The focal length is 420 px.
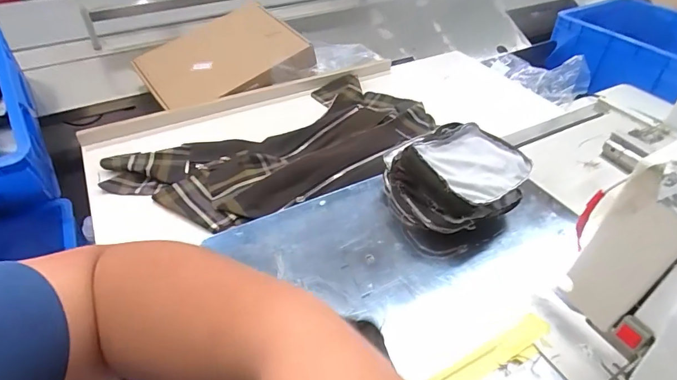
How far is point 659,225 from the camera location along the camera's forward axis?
235mm

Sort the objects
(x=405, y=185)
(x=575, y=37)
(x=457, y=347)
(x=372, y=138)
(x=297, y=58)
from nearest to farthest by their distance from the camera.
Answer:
(x=457, y=347) < (x=405, y=185) < (x=372, y=138) < (x=297, y=58) < (x=575, y=37)

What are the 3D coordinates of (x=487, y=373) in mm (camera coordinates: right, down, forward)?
(140, 172, 395)

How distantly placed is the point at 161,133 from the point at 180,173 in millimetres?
145

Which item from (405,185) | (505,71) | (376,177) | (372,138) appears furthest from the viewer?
(505,71)

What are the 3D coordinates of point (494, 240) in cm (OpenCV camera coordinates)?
(19.4, 6.3, 52.1)

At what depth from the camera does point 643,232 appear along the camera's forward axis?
0.244m

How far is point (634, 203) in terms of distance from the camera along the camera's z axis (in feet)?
0.795

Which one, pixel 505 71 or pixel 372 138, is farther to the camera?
pixel 505 71

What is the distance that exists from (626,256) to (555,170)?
44.6cm

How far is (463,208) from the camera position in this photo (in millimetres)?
495

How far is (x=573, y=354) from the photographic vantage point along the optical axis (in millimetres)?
407

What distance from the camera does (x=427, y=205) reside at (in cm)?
51.7

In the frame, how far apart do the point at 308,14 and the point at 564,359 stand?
1080mm

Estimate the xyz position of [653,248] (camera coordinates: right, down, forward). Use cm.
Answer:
(18.2, 3.4, 24.2)

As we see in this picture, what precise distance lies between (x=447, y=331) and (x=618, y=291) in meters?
0.188

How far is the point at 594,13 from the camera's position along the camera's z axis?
124.9 cm

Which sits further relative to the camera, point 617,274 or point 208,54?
point 208,54

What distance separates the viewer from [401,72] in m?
0.888

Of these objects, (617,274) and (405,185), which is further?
(405,185)

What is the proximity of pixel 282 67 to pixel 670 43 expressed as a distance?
3.678ft

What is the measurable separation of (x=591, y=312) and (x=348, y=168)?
14.89 inches

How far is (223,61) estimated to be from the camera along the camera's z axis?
1.052 meters
